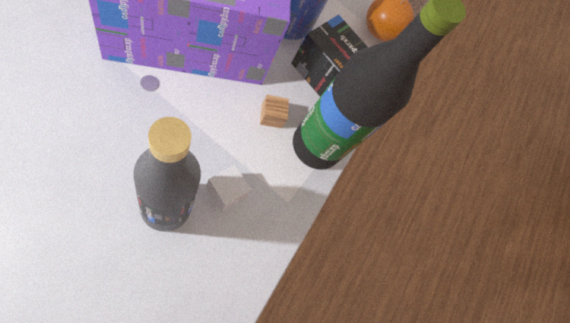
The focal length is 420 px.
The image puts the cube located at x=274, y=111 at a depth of 55.8 centimeters.
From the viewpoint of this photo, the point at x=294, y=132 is 59.0 centimeters away.
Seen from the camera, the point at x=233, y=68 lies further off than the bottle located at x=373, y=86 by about 16.6 centimeters.
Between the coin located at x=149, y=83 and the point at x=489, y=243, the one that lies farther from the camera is the point at x=489, y=243.
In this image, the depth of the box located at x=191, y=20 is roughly 46.9 centimeters.
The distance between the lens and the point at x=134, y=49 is 52.5 centimeters.
